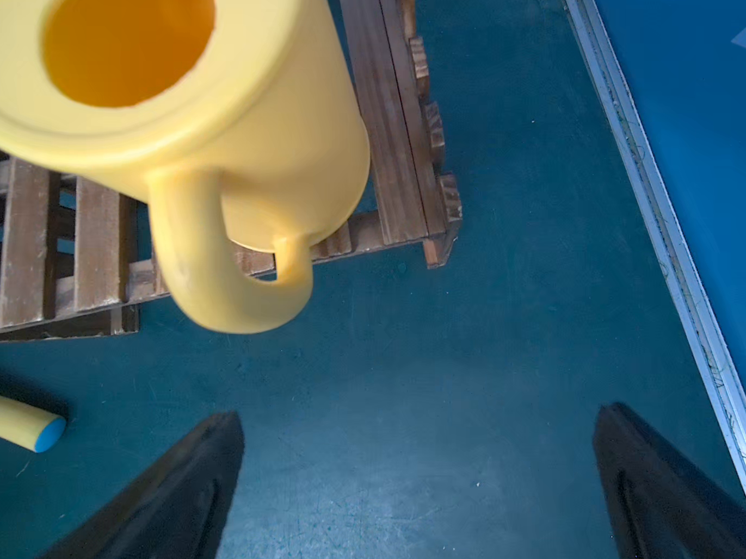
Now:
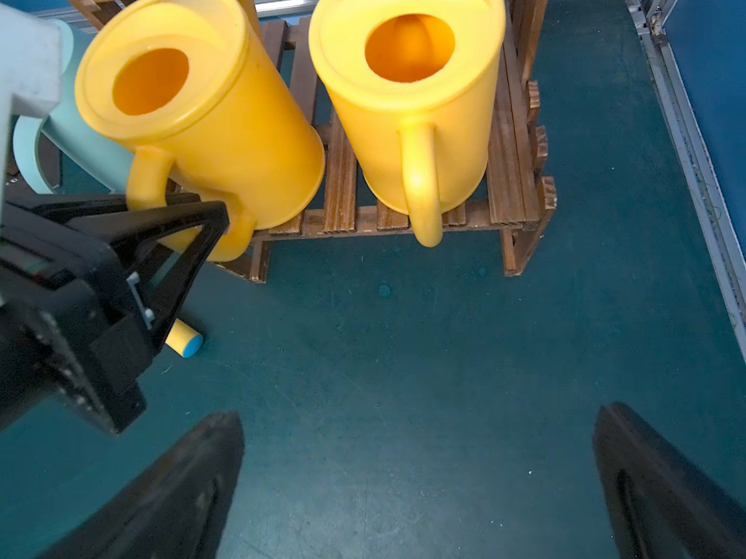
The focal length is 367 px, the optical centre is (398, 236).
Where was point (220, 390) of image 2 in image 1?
[101, 478]
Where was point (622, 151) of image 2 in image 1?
[539, 99]
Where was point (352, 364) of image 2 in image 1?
[264, 408]
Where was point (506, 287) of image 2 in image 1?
[431, 282]
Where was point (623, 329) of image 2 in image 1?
[559, 306]
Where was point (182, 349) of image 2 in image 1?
[32, 444]
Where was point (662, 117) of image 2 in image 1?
[578, 52]
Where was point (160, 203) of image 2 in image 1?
moved
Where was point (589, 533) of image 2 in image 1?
[545, 533]
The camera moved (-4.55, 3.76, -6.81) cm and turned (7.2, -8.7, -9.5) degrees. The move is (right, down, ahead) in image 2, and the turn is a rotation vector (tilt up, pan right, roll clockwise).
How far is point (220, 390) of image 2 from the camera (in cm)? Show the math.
In image 1: (101, 478)
Lens distortion: small, but non-square pixels can throw off triangulation
Estimated depth ≈ 39.2 cm
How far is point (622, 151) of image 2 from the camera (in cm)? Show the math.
In image 1: (539, 99)
Lens distortion: small, but non-square pixels can throw off triangulation
Estimated depth ≈ 42.3 cm
